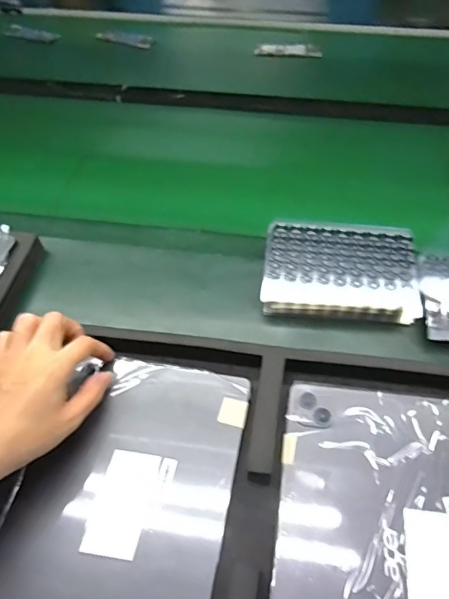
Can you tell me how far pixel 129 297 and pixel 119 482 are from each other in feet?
0.670

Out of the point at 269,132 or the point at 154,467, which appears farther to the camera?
the point at 269,132

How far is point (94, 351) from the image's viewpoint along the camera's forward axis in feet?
1.319

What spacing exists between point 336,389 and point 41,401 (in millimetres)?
242

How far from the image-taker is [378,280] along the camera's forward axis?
451 mm

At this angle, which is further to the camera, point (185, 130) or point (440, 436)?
point (185, 130)

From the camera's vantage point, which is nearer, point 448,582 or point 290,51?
point 448,582

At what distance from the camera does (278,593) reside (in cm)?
30.7

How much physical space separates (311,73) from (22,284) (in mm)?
787

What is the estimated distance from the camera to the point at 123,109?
77.9 centimetres

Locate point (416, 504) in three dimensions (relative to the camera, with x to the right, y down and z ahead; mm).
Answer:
(147, 157, 333)

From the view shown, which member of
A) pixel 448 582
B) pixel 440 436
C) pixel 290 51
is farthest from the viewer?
pixel 290 51

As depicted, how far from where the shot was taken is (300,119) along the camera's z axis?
2.479 ft

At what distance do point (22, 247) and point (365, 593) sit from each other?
46.9cm

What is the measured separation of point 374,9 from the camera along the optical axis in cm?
130.6

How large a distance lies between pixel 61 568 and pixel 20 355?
6.32 inches

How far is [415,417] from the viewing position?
377 mm

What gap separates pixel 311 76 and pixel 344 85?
0.077 meters

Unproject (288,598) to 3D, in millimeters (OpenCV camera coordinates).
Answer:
(45, 210, 304)

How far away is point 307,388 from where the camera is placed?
1.308ft

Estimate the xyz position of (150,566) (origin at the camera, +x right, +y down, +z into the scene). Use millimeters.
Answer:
(-54, 195, 324)

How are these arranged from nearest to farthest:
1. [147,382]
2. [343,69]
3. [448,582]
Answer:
[448,582]
[147,382]
[343,69]

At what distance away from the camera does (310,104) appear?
74.6 cm
